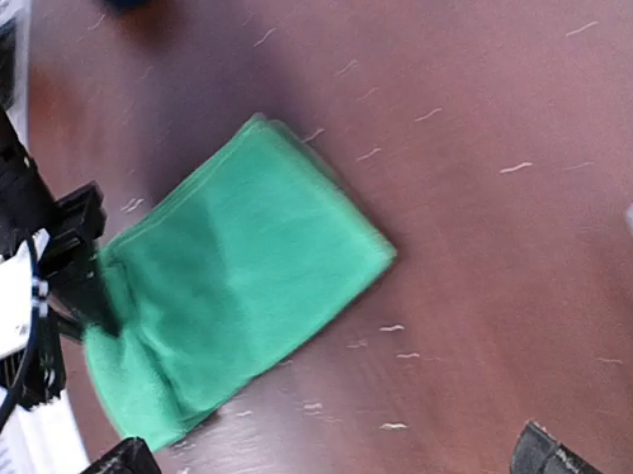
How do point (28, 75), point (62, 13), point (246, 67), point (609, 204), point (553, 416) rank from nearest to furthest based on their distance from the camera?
point (553, 416) < point (609, 204) < point (246, 67) < point (28, 75) < point (62, 13)

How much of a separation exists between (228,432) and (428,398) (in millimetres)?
144

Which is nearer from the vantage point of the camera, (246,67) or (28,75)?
(246,67)

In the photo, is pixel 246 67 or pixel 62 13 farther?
pixel 62 13

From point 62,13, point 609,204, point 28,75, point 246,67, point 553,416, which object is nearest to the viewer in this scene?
point 553,416

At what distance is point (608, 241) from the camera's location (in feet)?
0.962

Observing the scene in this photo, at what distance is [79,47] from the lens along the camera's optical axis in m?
0.445

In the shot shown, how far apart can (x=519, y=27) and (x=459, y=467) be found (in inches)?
16.06

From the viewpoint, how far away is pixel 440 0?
39.3cm

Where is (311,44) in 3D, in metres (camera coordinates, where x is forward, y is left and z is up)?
(0.389, 0.006, 0.186)

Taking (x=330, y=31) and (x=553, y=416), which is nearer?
(x=553, y=416)

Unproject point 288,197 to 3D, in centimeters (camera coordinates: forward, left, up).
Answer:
(33.3, 2.2, 3.1)

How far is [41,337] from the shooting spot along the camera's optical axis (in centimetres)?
18.3

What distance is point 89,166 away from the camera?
1.242ft

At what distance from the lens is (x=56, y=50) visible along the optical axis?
1.486 feet

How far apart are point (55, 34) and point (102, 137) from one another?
0.238m

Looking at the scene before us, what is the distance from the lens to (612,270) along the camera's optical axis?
11.23 inches

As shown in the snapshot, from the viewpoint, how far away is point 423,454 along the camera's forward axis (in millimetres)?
264

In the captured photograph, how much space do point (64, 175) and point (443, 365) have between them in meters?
0.387

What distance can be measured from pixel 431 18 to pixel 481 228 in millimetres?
228

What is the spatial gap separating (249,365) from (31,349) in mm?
158

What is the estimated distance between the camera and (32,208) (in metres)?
0.223

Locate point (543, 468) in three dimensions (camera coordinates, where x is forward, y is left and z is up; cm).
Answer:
(7.7, -5.0, -5.2)
